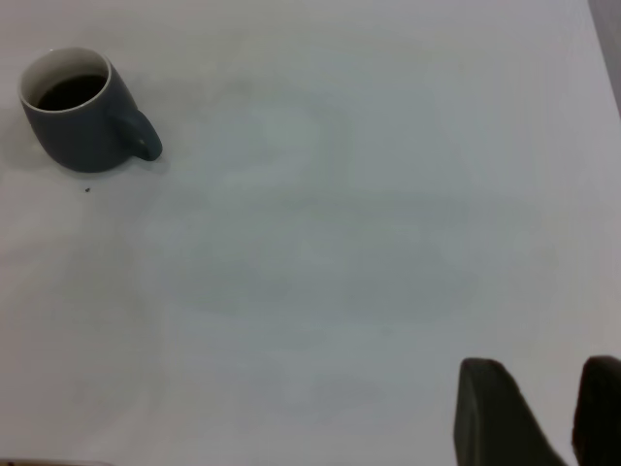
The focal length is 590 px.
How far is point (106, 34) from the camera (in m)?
0.667
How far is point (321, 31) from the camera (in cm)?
67.0
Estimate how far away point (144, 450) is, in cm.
45.2
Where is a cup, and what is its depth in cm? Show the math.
Location: (81, 131)
Edge pixels: (41, 145), (127, 89)
Size in pixels = √((127 - 41)² + (145 - 89)²) = 103 px
Physical size ≈ 9.8 cm
Depth = focal length · physical size / size in pixels = 590 · 9.8 / 103 = 56.1 cm
